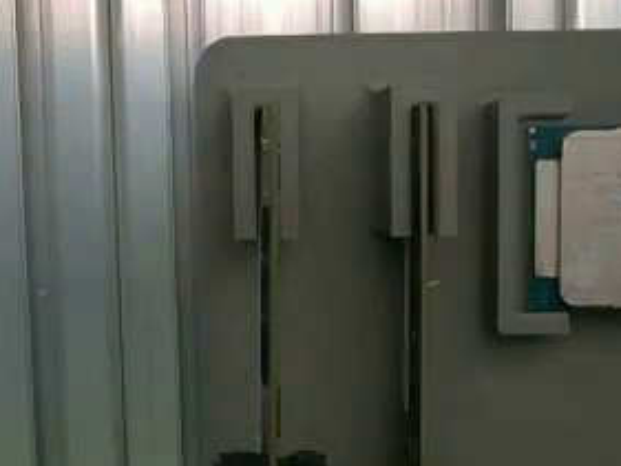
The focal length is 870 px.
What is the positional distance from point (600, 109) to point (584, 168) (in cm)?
2.2

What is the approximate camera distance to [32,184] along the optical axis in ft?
0.74

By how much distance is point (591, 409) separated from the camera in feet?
0.77

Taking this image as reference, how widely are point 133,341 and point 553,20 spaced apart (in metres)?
0.14

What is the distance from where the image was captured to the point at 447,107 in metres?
0.20

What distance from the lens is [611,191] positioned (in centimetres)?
21.7

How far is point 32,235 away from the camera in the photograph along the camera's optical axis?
226mm

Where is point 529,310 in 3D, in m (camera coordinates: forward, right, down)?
(0.221, 0.053, 0.019)

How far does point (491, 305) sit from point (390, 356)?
0.03 metres

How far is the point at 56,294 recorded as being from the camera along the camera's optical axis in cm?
22.8

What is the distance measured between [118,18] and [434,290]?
0.355 feet

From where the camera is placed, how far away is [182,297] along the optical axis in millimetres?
231

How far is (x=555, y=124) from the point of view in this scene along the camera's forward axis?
21.8cm

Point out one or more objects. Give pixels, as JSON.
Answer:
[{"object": "ram", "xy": [268, 286]}]

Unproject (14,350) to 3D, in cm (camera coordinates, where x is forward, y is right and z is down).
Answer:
(22.8, -8.0, 3.2)
